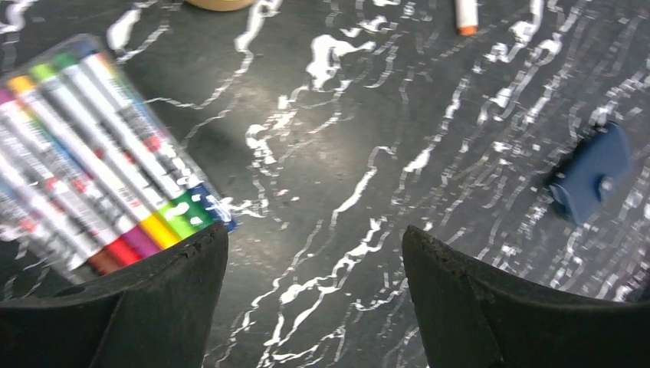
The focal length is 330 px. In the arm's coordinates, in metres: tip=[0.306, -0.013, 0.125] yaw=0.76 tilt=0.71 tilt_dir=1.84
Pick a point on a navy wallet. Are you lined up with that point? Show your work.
Navy wallet: pixel (583, 185)
Where the gripper would land if it went straight down: (259, 174)
Offset right in the picture ≈ 0.363 m
Offset up in the picture ≈ -0.037 m
Picture right, in the arm's axes = (cos(yaw), sin(yaw)) = (cos(0.76), sin(0.76)) = (0.725, 0.689)
Picture up, in the arm's axes = (-sin(yaw), cos(yaw)) = (-0.689, 0.725)
Move = offset right · picture right + offset up · picture up = 0.363 · (0.725, 0.689) + (-0.037) · (-0.689, 0.725) = (0.289, 0.223) m
New position = tip + move = (0.306, -0.013) + (0.289, 0.223) = (0.595, 0.210) m
Distance to move = √(0.289² + 0.223²) = 0.365 m
Lined up (within 0.02 m)? 0.365 ≥ 0.02, so no
